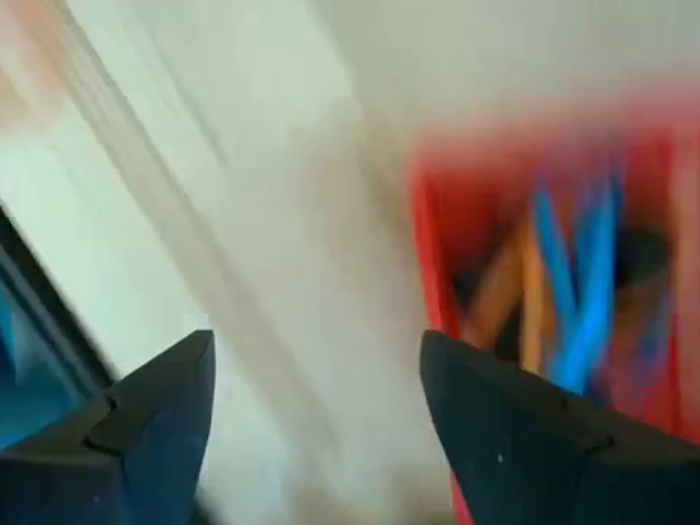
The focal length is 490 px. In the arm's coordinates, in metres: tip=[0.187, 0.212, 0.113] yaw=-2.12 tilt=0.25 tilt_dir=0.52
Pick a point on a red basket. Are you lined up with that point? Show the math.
Red basket: pixel (688, 138)
Going straight down, the gripper lands at: (360, 247)
Gap right in the picture ≈ 0.124 m
Gap up in the picture ≈ 0.049 m
Picture right, in the arm's axes = (cos(yaw), sin(yaw)) = (cos(-2.12), sin(-2.12)) = (-0.522, -0.853)
Picture up, in the arm's axes = (-sin(yaw), cos(yaw)) = (0.853, -0.522)
Move = gap right × picture right + gap up × picture up = 0.124 × (-0.522, -0.853) + 0.049 × (0.853, -0.522) = (-0.023, -0.131) m
New position = tip + move = (0.187, 0.212) + (-0.023, -0.131) = (0.164, 0.081) m
Length of the move = √((-0.023)² + (-0.131)²) = 0.133 m
Lined up (within 0.02 m)? 0.133 ≥ 0.02, so no
